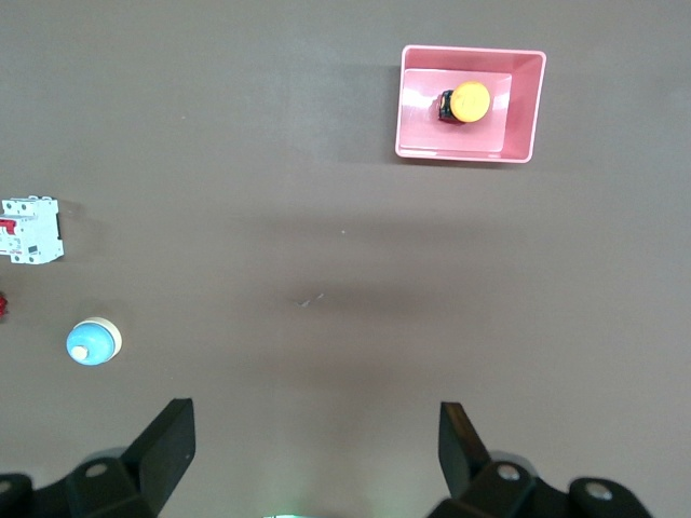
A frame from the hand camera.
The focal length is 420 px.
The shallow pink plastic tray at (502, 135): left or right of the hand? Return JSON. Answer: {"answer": "right"}
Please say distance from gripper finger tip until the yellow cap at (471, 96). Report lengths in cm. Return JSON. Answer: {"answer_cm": 36.1}
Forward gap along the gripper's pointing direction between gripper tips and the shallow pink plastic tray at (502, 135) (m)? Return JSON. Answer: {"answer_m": 0.354}
